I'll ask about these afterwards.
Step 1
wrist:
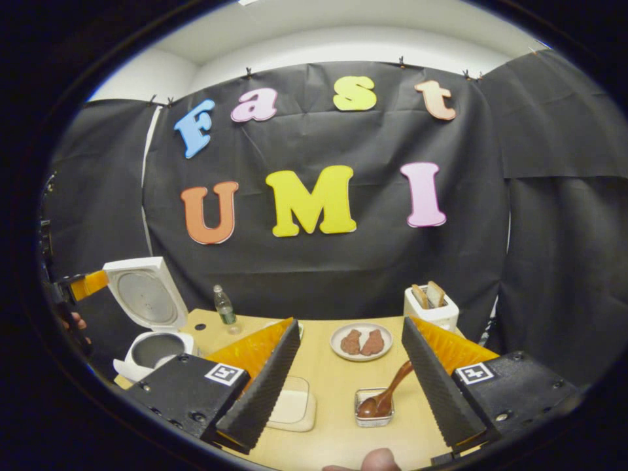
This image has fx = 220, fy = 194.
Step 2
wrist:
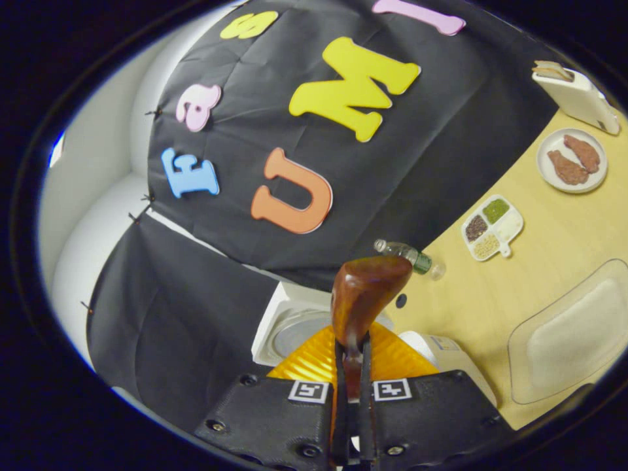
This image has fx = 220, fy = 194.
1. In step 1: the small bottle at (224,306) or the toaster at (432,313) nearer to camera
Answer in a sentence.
Weighing the small bottle at (224,306) against the toaster at (432,313) for camera distance, the nearer is the toaster.
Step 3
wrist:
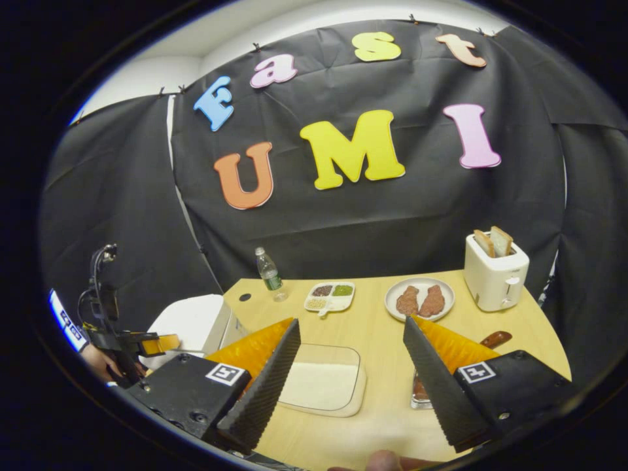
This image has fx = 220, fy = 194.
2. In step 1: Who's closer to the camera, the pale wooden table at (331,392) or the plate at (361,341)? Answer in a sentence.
Of the plate at (361,341) and the pale wooden table at (331,392), the one nearer the lens is the pale wooden table.
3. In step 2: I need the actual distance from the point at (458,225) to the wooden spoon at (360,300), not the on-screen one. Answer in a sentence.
The segment joining the point at (458,225) and the wooden spoon at (360,300) has a length of 59.3 cm.
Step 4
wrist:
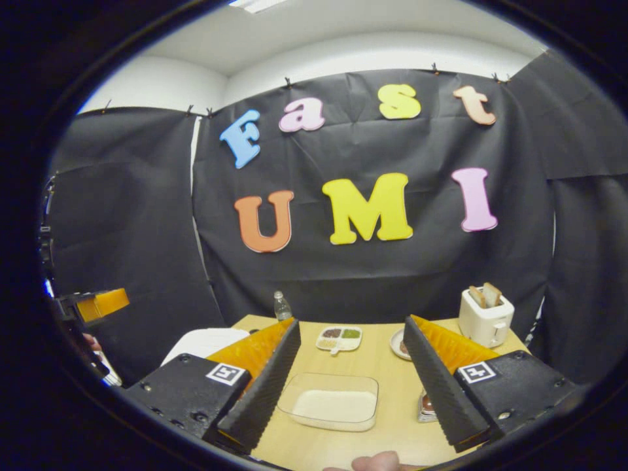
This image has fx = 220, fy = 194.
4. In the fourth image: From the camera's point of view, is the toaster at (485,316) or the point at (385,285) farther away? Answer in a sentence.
Between the toaster at (485,316) and the point at (385,285), the one that lies farther from the camera is the point at (385,285).
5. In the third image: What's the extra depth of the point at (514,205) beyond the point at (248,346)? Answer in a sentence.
Measured from the camera, the point at (514,205) sits behind the point at (248,346) by 43.2 cm.
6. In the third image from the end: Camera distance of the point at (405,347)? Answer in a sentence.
Measured from the camera, the point at (405,347) is 9.2 cm away.
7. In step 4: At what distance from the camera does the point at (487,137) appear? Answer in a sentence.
From where the picture was taken, the point at (487,137) is about 62.9 cm away.
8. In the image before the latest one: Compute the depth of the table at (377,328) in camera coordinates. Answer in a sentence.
Looking through the camera, the table at (377,328) is about 47.2 cm away.
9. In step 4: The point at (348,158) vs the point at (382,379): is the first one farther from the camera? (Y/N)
Y
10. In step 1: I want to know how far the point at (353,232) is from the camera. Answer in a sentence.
The camera's distance to the point at (353,232) comes out to 84.6 cm.
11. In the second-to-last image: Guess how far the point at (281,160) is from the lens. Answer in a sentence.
The depth at the point at (281,160) is 83.0 cm.
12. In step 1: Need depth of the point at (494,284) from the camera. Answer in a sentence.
The point at (494,284) sits 72.9 cm from the camera.
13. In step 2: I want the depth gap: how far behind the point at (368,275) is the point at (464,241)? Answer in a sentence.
Taking the point at (368,275) as the reference, the point at (464,241) is farther away by 38.1 cm.
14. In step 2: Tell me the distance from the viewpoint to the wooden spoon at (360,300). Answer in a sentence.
Along the camera's viewing axis, the wooden spoon at (360,300) is 8.2 cm out.
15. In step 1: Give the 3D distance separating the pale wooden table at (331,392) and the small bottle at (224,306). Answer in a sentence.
distance from the pale wooden table at (331,392) to the small bottle at (224,306) is roughly 47.8 cm
